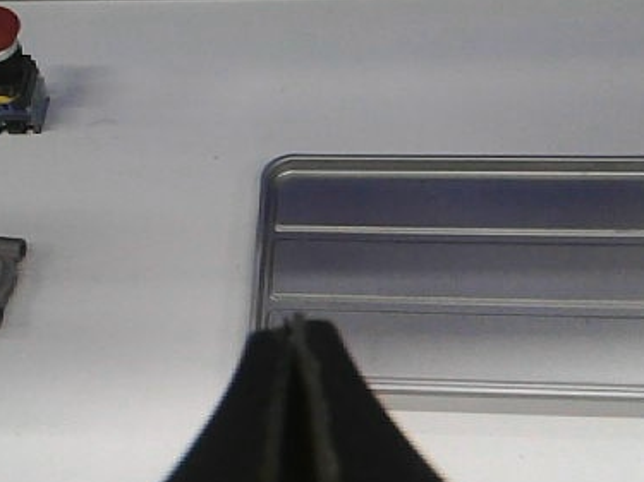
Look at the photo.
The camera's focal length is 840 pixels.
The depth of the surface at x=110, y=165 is 19.7 in.
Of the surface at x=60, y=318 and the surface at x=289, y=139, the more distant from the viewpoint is the surface at x=289, y=139.
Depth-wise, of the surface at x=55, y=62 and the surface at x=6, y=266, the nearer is the surface at x=6, y=266.
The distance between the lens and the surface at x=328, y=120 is 20.5 in.
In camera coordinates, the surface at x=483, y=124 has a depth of 20.3 in.
